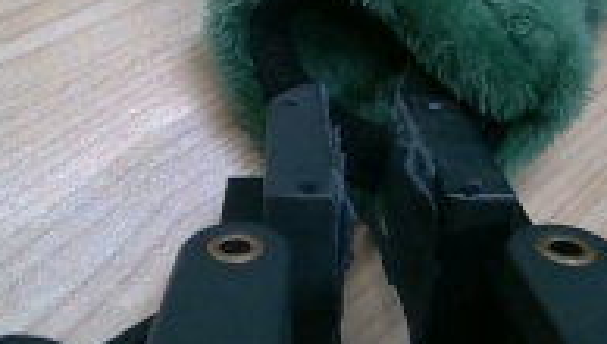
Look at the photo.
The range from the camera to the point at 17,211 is 9.8 cm.
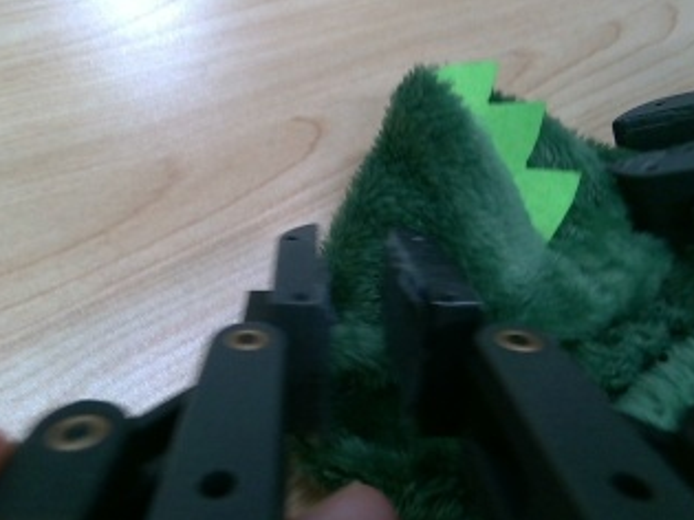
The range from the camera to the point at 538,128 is 10.4 cm.
